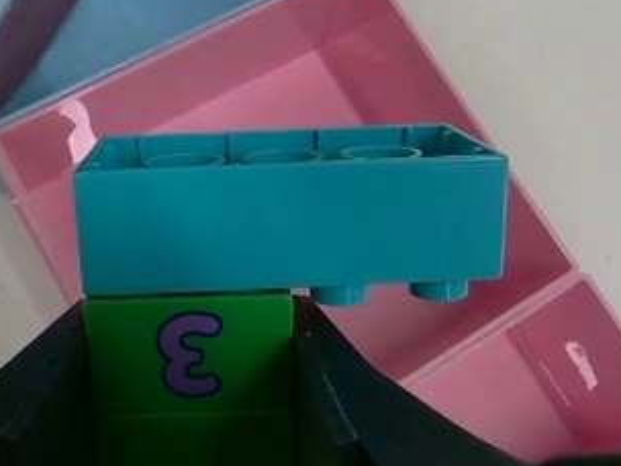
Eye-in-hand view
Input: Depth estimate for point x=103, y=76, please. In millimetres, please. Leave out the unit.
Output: 285
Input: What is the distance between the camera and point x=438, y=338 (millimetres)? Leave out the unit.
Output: 327
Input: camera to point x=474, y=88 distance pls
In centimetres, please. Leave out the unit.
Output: 40.5
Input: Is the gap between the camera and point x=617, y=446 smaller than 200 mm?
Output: no
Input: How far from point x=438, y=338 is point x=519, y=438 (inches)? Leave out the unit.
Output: 2.7
